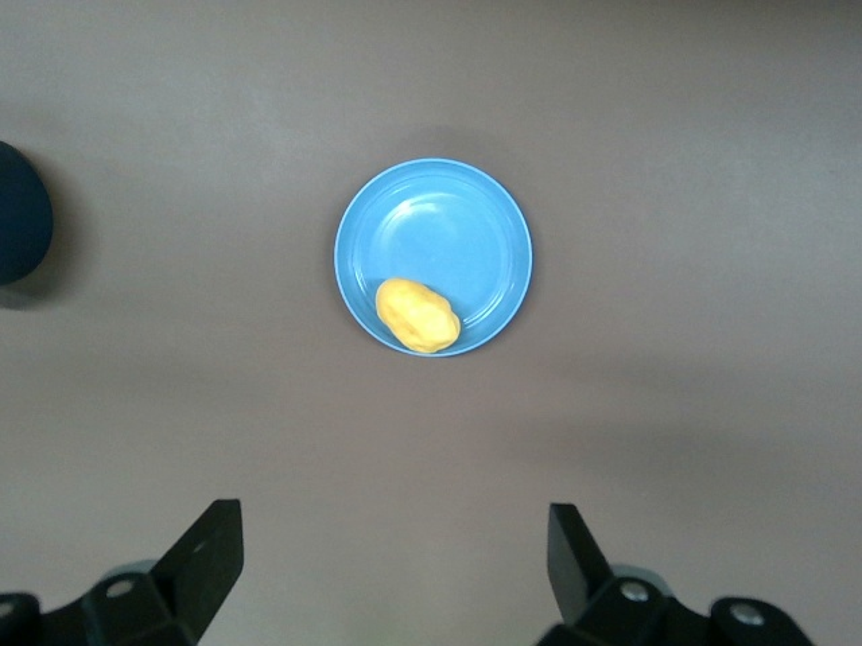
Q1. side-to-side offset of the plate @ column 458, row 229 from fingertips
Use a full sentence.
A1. The off-center distance of the plate @ column 458, row 229 from the gripper centerline is 0.04 m right.

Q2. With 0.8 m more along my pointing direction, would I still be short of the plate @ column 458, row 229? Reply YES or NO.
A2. NO

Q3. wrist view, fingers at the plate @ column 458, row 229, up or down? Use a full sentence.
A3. To point right at the plate @ column 458, row 229, the image-frame shift for the gripper is up.

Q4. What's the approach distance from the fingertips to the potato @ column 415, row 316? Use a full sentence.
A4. To be level with the potato @ column 415, row 316, the gripper must still advance 0.35 m.

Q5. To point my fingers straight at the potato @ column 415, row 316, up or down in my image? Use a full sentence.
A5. Pointing the TCP at the potato @ column 415, row 316 means moving it in the image up.

